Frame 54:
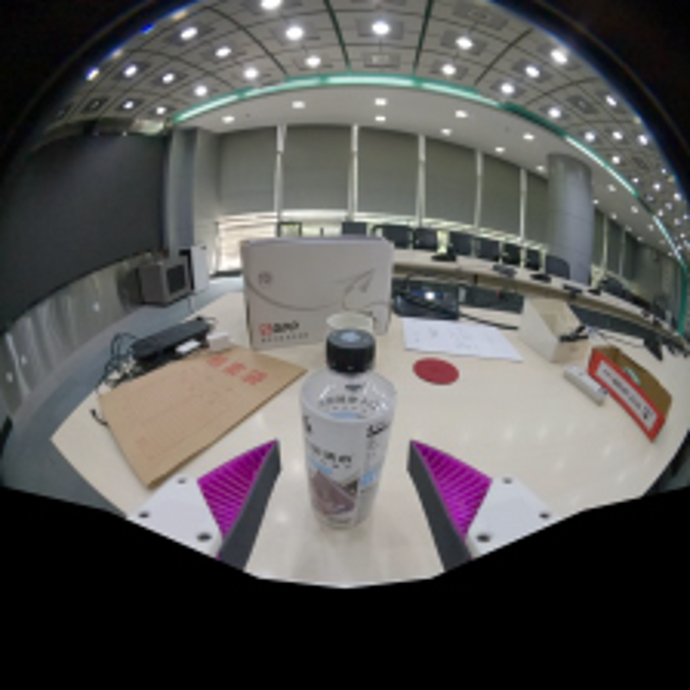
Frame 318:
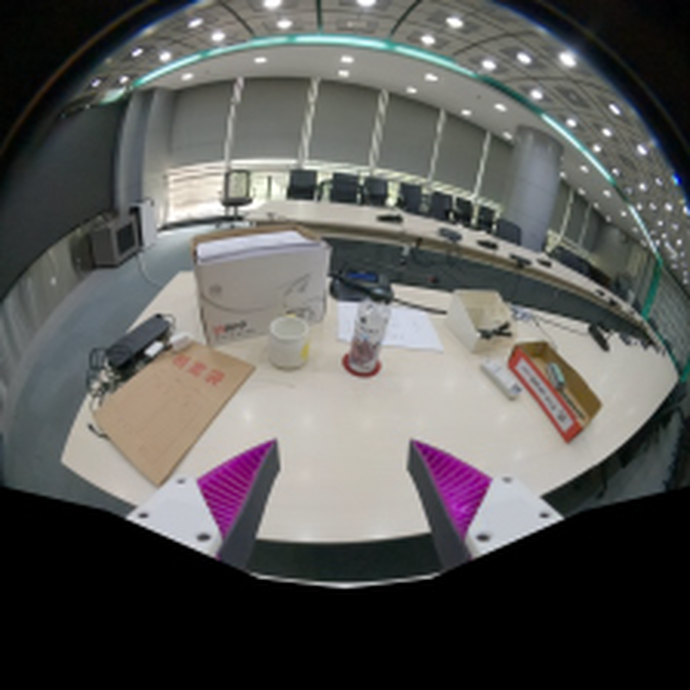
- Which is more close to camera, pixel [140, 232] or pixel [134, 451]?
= pixel [134, 451]
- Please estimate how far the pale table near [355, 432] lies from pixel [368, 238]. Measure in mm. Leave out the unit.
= 1687
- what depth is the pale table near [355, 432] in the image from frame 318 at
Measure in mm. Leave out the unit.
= 484
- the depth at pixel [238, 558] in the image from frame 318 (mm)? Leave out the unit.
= 66
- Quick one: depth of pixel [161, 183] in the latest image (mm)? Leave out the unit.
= 3225
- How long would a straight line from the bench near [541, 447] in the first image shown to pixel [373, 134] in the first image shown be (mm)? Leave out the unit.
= 5691
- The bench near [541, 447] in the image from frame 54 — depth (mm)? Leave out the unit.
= 298
